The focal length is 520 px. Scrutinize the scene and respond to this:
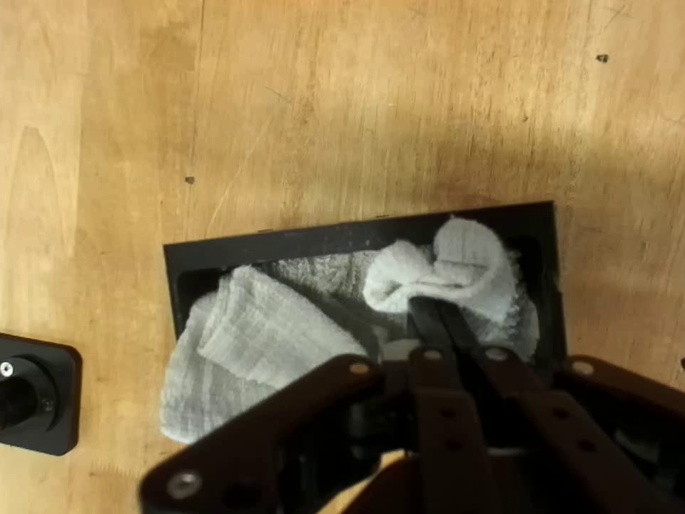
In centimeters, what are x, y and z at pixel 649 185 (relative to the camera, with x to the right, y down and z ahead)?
(16.1, -3.8, 27.6)

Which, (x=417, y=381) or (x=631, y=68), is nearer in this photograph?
(x=417, y=381)

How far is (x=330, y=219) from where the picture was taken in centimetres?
31.1

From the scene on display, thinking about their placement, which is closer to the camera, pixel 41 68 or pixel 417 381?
pixel 417 381

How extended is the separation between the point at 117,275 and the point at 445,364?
0.278 meters

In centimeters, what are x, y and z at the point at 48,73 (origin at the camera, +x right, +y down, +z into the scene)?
(-19.0, -11.8, 33.8)

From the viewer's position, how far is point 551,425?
0.307 ft

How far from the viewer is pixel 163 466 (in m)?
0.089

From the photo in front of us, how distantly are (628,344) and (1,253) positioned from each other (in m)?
0.399

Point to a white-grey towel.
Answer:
(280, 328)

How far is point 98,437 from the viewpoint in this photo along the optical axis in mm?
356

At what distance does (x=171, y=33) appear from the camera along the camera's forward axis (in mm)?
319

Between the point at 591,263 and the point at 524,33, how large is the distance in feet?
0.421

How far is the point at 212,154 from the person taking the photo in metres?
0.321

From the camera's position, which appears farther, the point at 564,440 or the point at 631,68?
the point at 631,68

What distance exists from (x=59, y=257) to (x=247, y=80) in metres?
0.173

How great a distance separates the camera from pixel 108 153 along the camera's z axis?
13.18 inches

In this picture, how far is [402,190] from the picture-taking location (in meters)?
0.301
